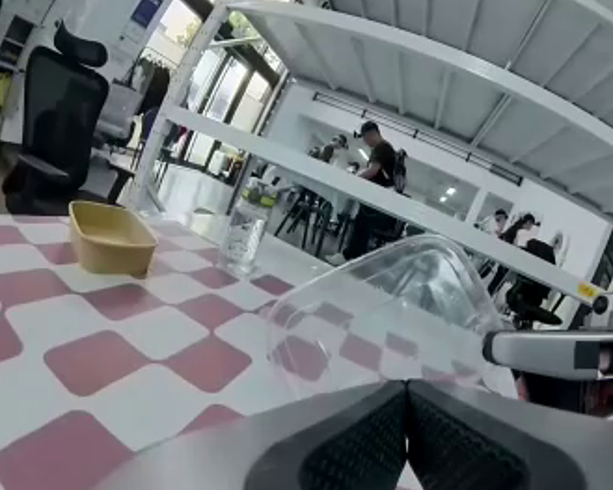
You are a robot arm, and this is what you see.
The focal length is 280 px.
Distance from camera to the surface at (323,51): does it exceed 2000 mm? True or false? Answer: False.
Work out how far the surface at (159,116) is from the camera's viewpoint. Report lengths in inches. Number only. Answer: 35.1
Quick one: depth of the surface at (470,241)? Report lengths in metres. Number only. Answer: 0.575
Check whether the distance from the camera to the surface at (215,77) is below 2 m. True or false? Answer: False.
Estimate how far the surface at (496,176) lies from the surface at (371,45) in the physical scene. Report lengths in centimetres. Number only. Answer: 503.1
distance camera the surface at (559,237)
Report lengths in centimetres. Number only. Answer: 273.7
